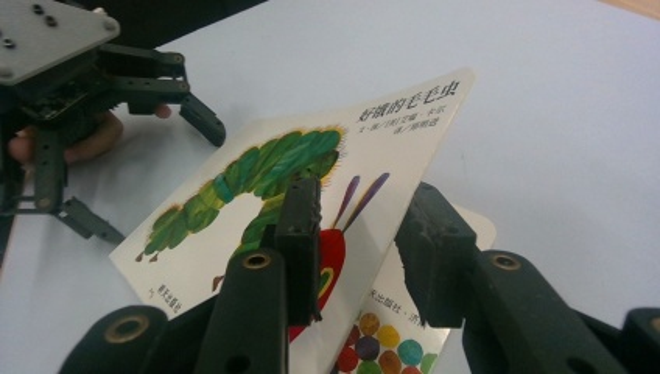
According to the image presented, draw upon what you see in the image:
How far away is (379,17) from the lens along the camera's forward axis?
34.5 cm

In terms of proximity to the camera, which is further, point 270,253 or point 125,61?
point 125,61

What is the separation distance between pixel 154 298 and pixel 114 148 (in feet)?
0.57

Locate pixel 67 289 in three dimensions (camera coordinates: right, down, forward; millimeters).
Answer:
(-162, 64, 208)

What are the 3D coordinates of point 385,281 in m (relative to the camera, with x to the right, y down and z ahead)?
(0.028, 0.047, 0.167)

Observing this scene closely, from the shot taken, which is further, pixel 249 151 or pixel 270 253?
pixel 249 151

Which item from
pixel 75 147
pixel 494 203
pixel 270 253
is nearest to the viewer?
pixel 270 253

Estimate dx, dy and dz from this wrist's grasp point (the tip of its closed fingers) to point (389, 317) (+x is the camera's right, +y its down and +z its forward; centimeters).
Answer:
(1.9, 5.3, 4.3)

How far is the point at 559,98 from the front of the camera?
0.23 m

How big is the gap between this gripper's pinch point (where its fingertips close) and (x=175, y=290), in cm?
11.8

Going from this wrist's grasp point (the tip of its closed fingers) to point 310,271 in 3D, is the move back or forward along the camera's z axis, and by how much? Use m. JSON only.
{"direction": "back", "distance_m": 0.037}

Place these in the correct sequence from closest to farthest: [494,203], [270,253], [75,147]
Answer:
[270,253], [494,203], [75,147]

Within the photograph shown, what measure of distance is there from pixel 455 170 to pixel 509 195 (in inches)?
1.32

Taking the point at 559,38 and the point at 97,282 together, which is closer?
the point at 97,282

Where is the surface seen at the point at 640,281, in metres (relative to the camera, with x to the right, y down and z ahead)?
(0.139, 0.042, 0.150)

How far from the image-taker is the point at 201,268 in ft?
0.57

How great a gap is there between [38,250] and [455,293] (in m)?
0.28

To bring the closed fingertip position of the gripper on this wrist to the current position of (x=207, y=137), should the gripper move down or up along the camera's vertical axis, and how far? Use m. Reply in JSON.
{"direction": "up", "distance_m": 0.045}

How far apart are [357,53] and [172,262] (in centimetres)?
23.4

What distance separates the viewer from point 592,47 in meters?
0.26

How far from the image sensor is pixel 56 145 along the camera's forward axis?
0.664 ft

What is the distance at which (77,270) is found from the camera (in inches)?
8.51

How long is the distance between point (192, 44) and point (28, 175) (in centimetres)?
24.4

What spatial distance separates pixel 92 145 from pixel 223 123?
0.370 feet

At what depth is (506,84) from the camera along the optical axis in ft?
0.81

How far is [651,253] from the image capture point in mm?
156

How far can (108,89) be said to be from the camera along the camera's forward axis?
8.83 inches
